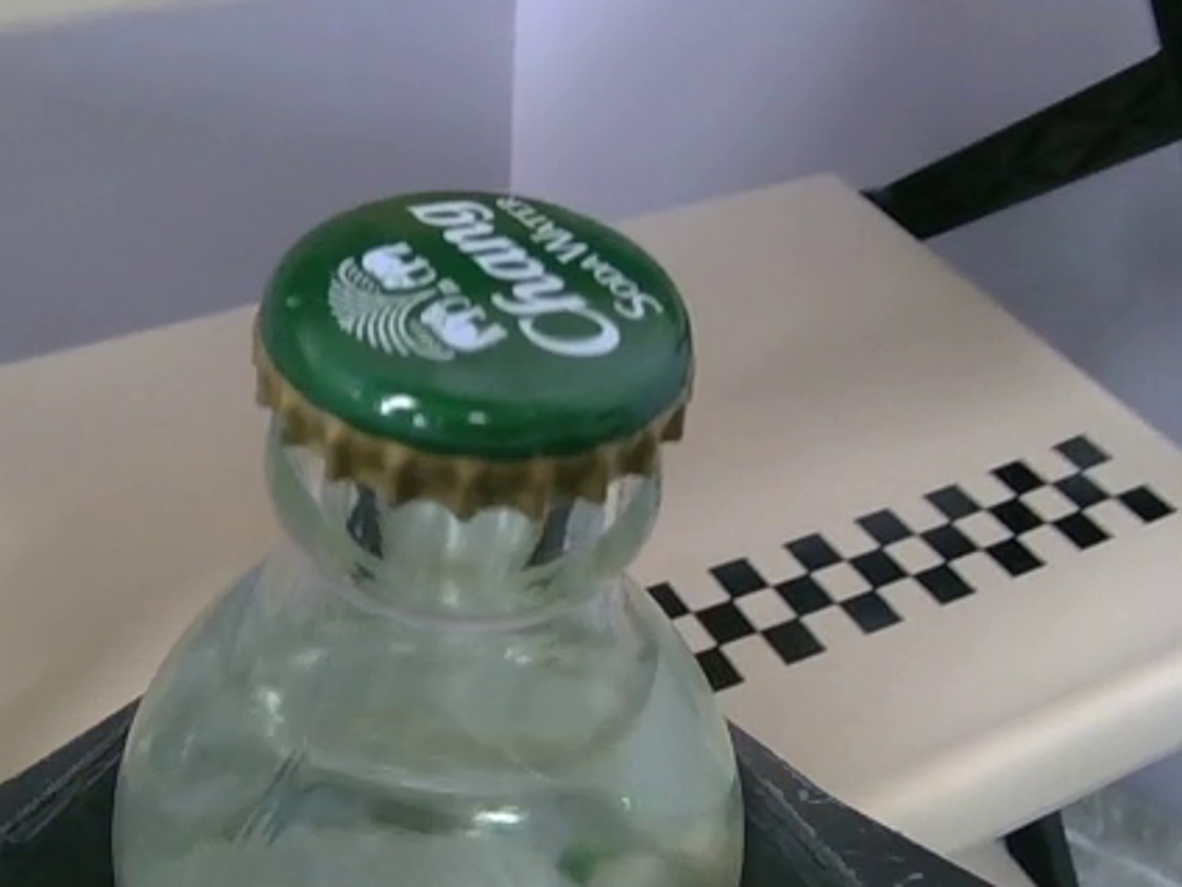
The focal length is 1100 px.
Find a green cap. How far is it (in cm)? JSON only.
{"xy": [480, 327], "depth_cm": 7.9}
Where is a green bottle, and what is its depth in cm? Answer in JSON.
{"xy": [425, 821], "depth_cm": 9.2}
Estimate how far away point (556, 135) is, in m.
0.568
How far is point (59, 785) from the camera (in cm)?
10.9
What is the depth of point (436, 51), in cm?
52.2
